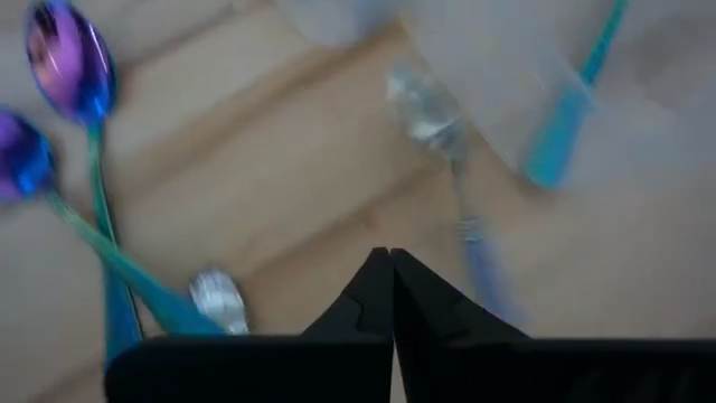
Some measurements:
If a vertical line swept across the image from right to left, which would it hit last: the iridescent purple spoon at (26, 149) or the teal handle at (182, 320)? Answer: the iridescent purple spoon
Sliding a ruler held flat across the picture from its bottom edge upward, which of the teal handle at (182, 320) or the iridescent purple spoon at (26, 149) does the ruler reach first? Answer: the teal handle
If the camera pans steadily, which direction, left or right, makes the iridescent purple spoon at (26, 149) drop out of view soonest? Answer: right
